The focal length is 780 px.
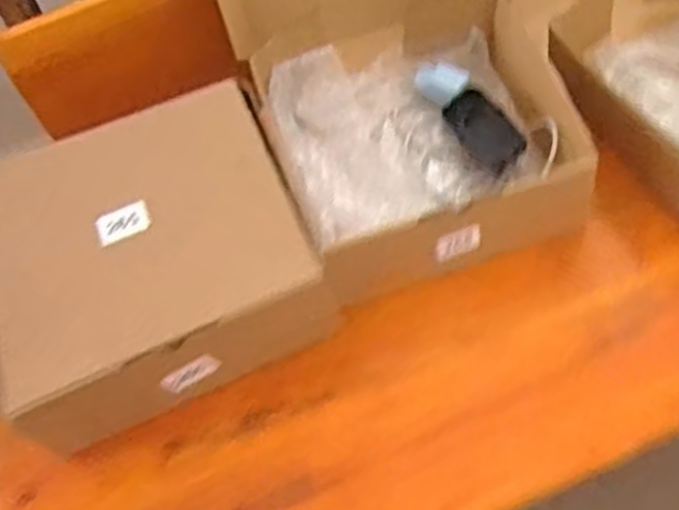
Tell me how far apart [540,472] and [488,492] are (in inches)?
1.78

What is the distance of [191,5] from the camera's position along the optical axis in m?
0.98

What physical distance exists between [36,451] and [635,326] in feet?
1.69

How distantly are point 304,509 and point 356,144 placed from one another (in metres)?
0.37

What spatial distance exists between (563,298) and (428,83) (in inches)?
11.09

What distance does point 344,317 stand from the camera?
2.396 ft

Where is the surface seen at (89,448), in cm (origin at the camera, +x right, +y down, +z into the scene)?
(-20.0, 15.5, 69.5)

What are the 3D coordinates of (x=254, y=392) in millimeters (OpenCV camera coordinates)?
(-69, 116, 709)

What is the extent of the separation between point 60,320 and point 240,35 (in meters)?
0.38

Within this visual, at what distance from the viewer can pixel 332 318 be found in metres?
0.73

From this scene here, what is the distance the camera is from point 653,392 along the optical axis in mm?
641

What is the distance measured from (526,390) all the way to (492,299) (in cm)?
8.9

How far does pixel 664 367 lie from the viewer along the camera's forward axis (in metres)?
0.65

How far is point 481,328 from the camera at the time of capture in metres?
0.71

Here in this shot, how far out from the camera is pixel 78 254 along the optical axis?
70.0 centimetres

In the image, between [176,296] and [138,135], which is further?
[138,135]

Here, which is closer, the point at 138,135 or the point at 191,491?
the point at 191,491

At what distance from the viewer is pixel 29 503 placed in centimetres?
69.5

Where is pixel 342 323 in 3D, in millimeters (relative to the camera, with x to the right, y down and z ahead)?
(7, 60, 729)

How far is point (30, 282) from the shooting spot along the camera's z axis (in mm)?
696
